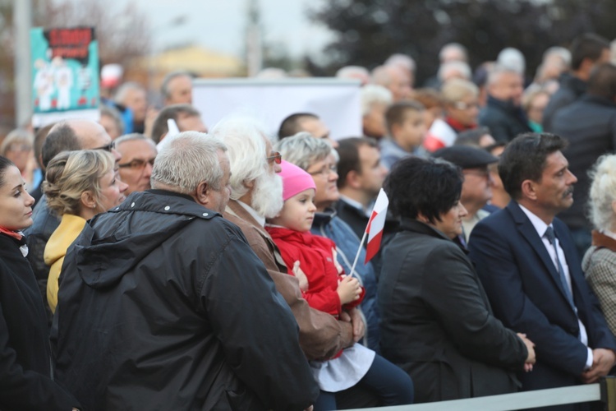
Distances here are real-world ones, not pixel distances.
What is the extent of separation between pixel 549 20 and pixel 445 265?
37346 mm

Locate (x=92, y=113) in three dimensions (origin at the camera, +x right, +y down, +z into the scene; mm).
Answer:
(-1797, -763, 15312)

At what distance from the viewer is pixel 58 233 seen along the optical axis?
9.18 meters

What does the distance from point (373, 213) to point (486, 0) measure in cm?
3867

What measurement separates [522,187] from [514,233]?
407 mm

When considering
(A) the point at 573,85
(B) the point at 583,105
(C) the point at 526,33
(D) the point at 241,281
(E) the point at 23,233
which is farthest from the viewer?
(C) the point at 526,33

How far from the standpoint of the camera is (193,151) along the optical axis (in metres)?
7.79

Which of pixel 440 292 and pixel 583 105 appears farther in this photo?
pixel 583 105

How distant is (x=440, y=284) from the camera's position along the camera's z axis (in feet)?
32.1

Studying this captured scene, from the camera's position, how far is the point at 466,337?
9.77 meters

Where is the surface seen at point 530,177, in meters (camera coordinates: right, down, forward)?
(1.33, -0.17, 10.96)

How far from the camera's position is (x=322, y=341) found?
28.6 ft

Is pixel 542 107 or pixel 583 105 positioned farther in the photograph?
pixel 542 107

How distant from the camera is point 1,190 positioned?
25.3ft

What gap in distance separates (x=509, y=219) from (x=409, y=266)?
107cm

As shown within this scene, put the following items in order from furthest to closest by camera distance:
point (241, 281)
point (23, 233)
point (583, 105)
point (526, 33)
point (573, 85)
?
point (526, 33) → point (573, 85) → point (583, 105) → point (23, 233) → point (241, 281)

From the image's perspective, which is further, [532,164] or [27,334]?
[532,164]

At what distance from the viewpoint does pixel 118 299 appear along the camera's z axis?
24.5 ft

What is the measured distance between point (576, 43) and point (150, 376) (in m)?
13.7

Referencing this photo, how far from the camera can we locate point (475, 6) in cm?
4784

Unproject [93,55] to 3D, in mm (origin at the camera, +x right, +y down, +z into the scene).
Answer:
(-1874, -1308, 16031)

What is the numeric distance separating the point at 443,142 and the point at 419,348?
27.5 feet

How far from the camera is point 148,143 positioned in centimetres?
1184
